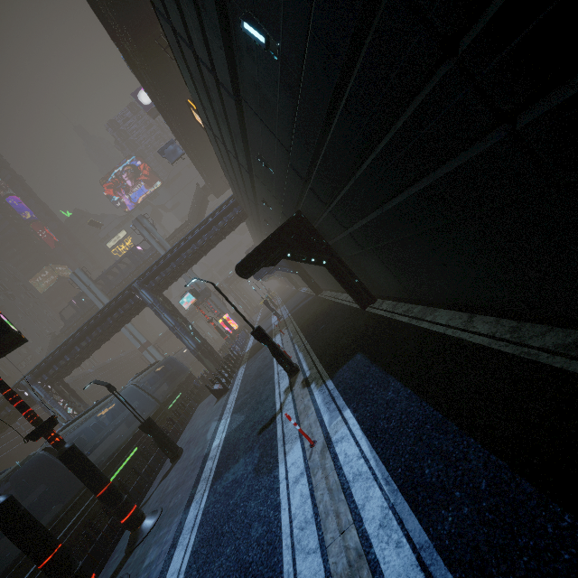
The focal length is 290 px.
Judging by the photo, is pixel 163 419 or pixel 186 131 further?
pixel 186 131

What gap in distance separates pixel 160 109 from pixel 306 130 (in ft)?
99.6

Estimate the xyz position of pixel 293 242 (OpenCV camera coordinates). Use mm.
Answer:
(164, -1882, 11695)

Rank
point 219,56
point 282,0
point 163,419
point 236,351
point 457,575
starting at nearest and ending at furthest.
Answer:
point 457,575
point 282,0
point 219,56
point 163,419
point 236,351

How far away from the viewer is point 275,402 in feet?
35.7

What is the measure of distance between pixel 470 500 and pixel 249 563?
4.13 metres

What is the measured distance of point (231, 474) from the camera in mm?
8609

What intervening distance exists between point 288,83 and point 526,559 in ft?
26.1

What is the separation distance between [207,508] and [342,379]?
515cm

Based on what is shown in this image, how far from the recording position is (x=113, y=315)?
2764 cm

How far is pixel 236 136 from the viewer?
11570mm

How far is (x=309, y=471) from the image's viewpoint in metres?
6.11

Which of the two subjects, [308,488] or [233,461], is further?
[233,461]

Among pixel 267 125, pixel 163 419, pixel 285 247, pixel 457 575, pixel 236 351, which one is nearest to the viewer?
pixel 457 575

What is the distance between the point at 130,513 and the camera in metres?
9.78

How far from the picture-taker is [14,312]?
70.5 metres

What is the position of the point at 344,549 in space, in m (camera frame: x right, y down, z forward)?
(0.78, 3.67, 4.07)

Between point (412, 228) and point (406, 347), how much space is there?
3.11 metres

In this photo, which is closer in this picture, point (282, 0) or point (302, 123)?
point (282, 0)

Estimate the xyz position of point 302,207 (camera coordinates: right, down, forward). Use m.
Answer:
(0.51, -3.17, 11.20)

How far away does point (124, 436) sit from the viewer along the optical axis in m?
16.9

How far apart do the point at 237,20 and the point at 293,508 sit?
977 centimetres

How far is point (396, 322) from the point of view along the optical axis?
890cm
